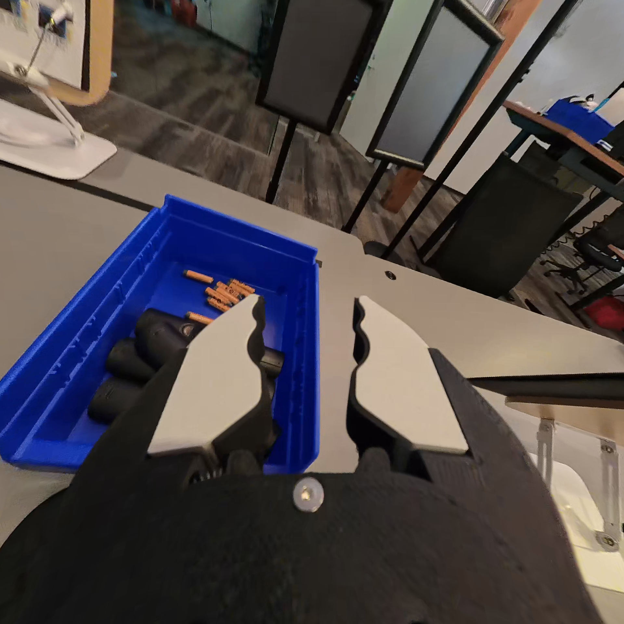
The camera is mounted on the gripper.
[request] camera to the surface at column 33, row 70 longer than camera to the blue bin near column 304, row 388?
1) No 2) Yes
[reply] 2
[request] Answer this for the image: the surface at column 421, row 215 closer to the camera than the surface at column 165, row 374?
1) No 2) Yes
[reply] 1
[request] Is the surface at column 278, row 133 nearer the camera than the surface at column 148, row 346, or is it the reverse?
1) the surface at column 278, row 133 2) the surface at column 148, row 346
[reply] 2
